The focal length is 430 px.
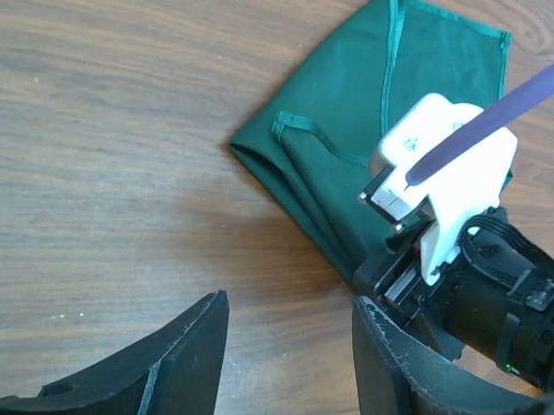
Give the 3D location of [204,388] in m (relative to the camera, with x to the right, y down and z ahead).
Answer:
(-0.019, 0.048, 0.114)

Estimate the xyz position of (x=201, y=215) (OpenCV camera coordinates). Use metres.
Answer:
(-0.050, 0.006, 0.294)

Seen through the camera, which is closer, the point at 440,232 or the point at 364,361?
the point at 364,361

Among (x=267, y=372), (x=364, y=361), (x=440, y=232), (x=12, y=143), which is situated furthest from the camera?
(x=267, y=372)

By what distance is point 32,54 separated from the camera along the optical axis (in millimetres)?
258

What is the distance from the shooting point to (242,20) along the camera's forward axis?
32.4 centimetres

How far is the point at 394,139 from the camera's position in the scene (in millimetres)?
175

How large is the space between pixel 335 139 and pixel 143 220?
16.3cm

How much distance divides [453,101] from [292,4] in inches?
7.49

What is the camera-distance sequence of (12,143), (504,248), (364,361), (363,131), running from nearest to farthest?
(364,361), (504,248), (12,143), (363,131)

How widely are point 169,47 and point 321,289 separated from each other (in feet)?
0.661

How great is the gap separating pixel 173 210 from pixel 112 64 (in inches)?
3.76

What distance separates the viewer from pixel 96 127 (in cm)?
26.9

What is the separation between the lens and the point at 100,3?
278mm

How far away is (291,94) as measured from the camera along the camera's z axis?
1.092 feet

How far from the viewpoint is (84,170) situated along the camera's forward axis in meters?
0.264

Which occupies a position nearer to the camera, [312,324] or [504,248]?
[504,248]

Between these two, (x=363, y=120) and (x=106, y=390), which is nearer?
(x=106, y=390)

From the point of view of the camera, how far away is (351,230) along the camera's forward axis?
0.332 metres

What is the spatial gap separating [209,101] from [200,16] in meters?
0.059

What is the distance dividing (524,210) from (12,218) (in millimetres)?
482

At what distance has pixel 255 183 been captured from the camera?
1.035 feet

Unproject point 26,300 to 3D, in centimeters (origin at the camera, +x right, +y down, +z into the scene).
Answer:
(-13.6, 5.1, 24.3)
